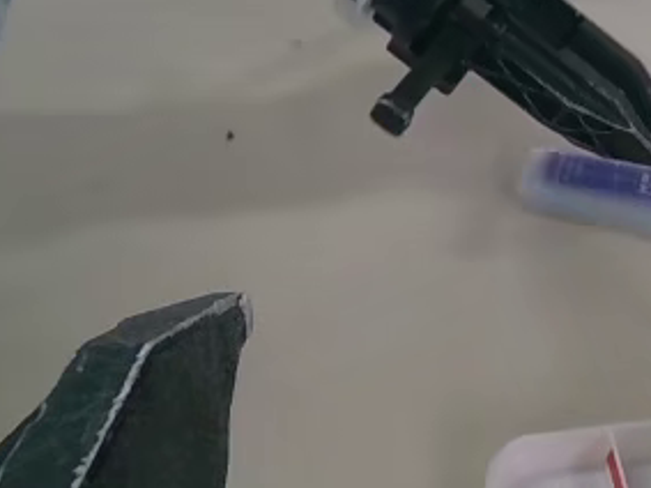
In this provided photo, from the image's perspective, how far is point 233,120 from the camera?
0.37m

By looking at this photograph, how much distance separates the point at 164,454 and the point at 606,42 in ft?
0.88

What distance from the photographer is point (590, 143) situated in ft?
1.06

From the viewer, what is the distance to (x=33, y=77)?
1.338 feet

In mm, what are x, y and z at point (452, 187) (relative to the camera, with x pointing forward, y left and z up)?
(335, -47, 21)

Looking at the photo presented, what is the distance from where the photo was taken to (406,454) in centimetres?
26.6

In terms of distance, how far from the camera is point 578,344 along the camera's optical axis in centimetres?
28.4

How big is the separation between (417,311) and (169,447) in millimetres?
223

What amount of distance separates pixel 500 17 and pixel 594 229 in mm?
82

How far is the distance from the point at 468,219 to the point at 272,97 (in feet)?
0.34

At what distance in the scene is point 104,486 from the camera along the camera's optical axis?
0.07m

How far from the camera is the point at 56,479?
2.64 inches

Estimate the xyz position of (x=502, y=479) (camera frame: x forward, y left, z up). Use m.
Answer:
(0.254, -0.050, -0.066)

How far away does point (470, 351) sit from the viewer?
28.7 cm

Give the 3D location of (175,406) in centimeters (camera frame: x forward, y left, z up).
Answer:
(8.4, 1.3, -1.4)

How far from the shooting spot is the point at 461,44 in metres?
0.30
